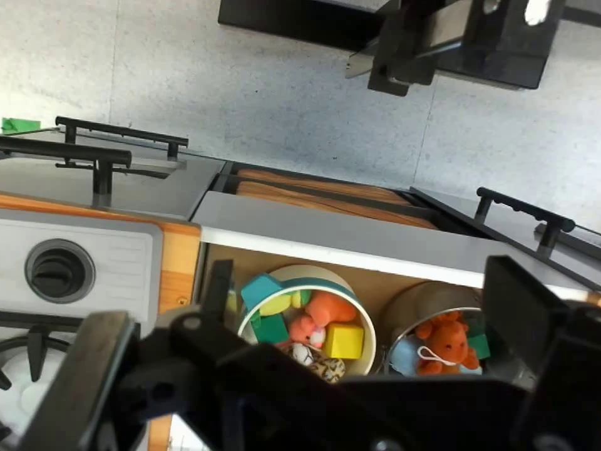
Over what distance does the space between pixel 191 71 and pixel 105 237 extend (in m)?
0.603

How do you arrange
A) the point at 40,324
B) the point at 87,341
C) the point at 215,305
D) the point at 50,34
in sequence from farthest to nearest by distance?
the point at 50,34 → the point at 40,324 → the point at 215,305 → the point at 87,341

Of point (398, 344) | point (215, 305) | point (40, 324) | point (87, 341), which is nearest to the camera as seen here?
point (87, 341)

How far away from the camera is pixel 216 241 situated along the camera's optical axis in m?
0.358

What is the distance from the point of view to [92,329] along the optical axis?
106 mm

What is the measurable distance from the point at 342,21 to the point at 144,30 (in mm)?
355

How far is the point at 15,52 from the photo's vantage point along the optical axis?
2.662 feet

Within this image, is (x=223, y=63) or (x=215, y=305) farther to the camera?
(x=223, y=63)

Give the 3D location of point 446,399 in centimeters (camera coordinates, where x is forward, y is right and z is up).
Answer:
(8.9, 2.8, -3.3)

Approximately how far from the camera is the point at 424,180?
0.919 meters

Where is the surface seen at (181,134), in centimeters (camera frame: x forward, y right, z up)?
(86.7, -22.7, 17.2)

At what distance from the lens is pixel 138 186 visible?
42.8 cm

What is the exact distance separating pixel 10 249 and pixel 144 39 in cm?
62.5

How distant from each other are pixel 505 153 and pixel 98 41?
2.611 ft

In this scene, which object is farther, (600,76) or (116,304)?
(600,76)

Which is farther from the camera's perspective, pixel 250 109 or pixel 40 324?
pixel 250 109

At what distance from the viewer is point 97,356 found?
96mm

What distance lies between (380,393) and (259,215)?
1.116 ft

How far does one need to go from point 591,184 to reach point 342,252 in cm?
79.9

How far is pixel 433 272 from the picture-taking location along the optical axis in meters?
0.386

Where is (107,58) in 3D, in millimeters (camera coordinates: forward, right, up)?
(826, -352, 304)

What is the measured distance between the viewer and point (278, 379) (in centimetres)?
8.7

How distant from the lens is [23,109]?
83.6cm
